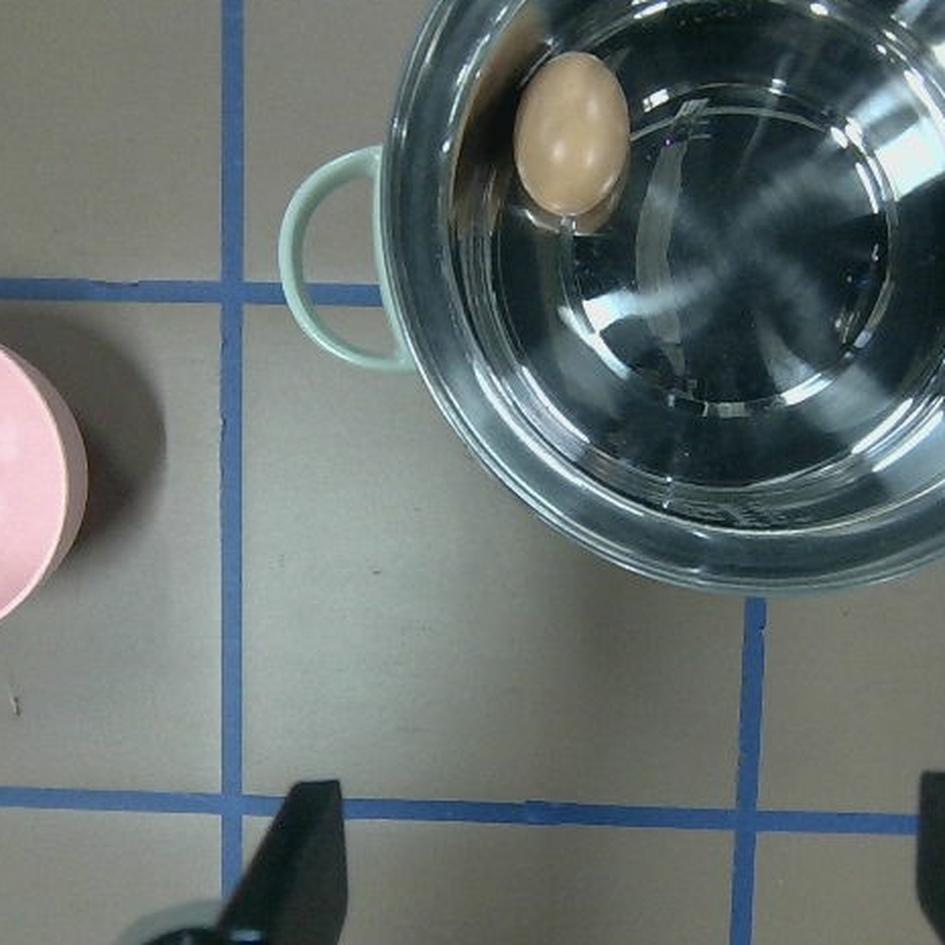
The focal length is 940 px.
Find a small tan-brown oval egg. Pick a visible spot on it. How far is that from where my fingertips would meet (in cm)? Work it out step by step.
Where the fingertips would meet: pixel (622, 798), depth ≈ 16.0 cm
Small tan-brown oval egg: pixel (574, 120), depth ≈ 33.5 cm
Forward = object depth − fingertip depth = 33.5 − 16.0 = 17.5 cm
Right of the fingertips ≈ -0.5 cm
Down from the fingertips ≈ -17.8 cm
Total distance = √(forward² + right² + down²) = √(17.5² + (-0.5)² + (-17.8)²) = 25.0 cm
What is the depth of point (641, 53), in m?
0.36
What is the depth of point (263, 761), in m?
0.44
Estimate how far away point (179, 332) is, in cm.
42.3
